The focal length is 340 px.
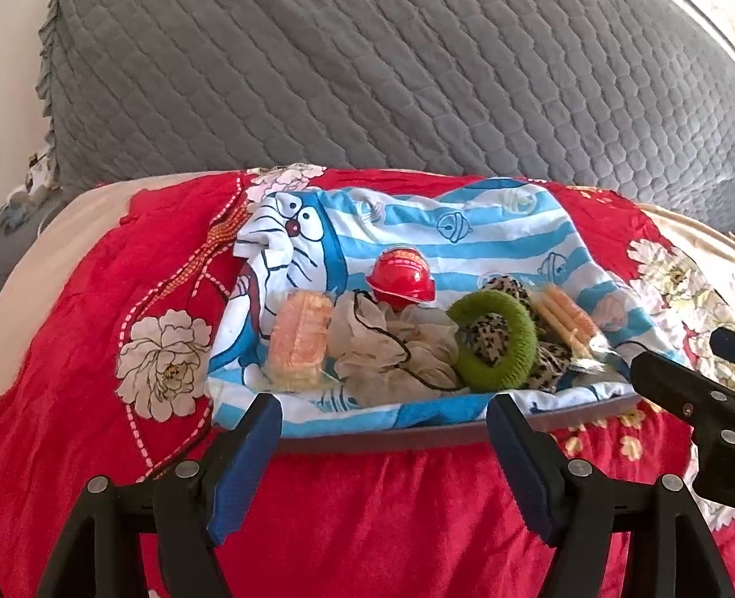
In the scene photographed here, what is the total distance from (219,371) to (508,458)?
161 mm

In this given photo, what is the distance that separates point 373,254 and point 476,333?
5.53 inches

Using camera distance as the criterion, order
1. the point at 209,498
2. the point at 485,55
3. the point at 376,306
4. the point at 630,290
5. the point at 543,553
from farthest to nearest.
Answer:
1. the point at 485,55
2. the point at 630,290
3. the point at 376,306
4. the point at 543,553
5. the point at 209,498

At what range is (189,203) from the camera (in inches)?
14.48

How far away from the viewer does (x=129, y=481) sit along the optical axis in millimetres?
155

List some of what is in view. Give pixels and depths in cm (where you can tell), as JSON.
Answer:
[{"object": "red floral bedspread", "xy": [365, 538], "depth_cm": 15.7}, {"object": "beige mesh puff", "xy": [387, 350]}, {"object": "grey tray", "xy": [365, 444], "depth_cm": 18.2}, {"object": "orange wrapped packet", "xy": [299, 341], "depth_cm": 21.0}, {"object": "grey quilted cover", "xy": [393, 67], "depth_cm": 43.3}, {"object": "leopard-print cloth", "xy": [504, 283]}]

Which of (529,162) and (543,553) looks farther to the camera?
(529,162)

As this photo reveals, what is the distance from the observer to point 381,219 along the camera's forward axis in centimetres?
32.6

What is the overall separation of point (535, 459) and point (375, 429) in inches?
4.12

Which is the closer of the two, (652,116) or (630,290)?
(630,290)

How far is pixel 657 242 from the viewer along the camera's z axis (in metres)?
0.36

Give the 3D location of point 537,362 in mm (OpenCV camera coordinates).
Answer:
(106, 39, 192)

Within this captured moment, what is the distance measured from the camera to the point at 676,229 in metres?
0.46

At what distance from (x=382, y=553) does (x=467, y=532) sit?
0.05m

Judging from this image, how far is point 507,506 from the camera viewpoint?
0.539 feet

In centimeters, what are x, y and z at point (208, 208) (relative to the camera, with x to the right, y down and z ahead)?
(-18.8, -10.6, 36.2)

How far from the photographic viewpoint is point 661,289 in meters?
0.29

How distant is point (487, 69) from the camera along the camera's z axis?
0.43 m
